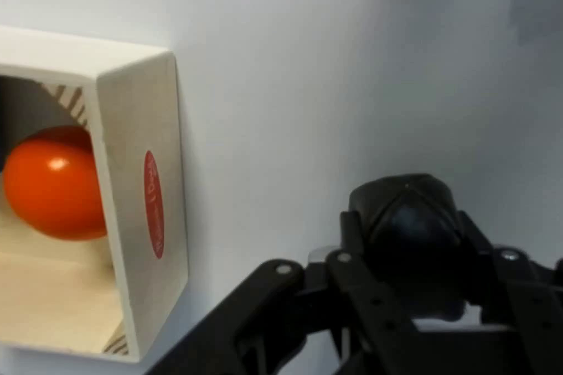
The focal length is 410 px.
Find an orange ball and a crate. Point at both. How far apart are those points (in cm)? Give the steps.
Orange ball: at (53, 186), depth ~ 16.3 cm
Crate: at (139, 119), depth ~ 15.8 cm
Gap across the image ~ 4.5 cm
Depth gap = 16.3 - 15.8 = 0.5 cm
Total distance = sqrt(gap across the image**2 + depth gap**2) = sqrt(4.5**2 + 0.5**2) = 4.5 cm
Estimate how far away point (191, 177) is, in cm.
21.3
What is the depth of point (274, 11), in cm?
17.3
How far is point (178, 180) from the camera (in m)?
0.21
